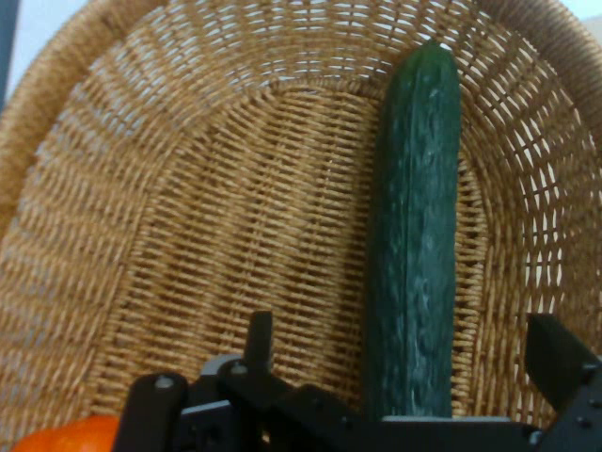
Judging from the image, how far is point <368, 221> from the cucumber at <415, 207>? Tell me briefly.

A string stretched from point <368, 221> to the cucumber at <415, 207> would measure 0.028 m.

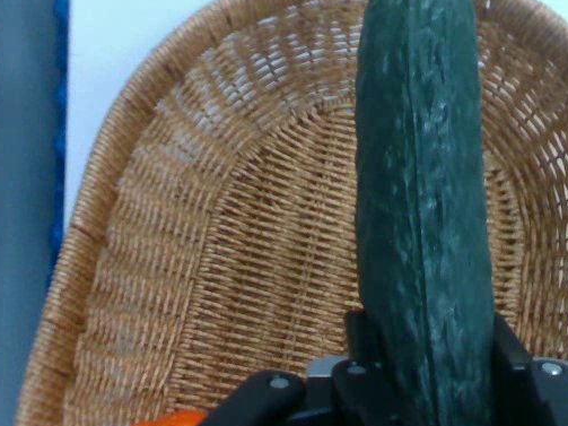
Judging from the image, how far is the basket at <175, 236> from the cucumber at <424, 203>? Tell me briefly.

A string stretched from the basket at <175, 236> to the cucumber at <424, 203> would measure 0.245 m.

